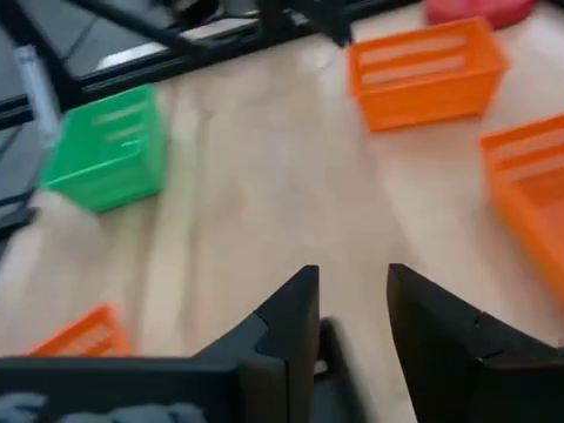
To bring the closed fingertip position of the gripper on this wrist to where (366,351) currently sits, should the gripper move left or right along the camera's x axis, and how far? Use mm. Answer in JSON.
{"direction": "right", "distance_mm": 37}

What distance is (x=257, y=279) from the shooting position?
1.053 feet

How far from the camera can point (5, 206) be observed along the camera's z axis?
1.704 ft

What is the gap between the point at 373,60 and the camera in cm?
43.5

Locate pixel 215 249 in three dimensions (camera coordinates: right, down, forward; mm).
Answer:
(-60, 35, 357)

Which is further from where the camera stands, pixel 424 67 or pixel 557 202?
pixel 424 67

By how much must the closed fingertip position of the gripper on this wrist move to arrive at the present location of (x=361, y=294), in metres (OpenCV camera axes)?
(0.040, 0.043, 0.176)

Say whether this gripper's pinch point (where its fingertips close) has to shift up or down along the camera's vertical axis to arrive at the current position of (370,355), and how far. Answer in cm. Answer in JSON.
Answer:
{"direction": "down", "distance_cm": 7.7}

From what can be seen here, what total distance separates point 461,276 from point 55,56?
2.146 ft

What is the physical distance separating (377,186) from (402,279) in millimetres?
270

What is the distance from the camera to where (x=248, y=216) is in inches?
14.72

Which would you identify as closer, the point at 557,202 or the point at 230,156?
the point at 557,202

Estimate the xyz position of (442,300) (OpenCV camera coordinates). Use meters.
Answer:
(0.034, 0.019, 0.077)

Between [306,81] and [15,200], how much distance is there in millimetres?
409

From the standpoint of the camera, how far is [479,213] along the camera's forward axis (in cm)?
29.8

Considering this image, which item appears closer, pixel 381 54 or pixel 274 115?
pixel 381 54

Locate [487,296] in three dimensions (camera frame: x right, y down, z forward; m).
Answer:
(0.143, 0.059, 0.253)

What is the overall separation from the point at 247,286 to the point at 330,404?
11.8 centimetres

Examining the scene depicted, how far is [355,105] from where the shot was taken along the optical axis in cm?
44.8

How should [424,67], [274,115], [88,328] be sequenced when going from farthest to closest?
[274,115] → [424,67] → [88,328]

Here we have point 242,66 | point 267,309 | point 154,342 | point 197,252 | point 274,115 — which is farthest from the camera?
point 242,66

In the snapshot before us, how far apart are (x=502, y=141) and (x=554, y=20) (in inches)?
12.27

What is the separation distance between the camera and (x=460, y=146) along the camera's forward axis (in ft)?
1.164

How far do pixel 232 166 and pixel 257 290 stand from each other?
172 mm

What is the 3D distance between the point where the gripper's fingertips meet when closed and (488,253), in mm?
214

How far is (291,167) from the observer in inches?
15.91

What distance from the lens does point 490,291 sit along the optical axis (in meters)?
0.254
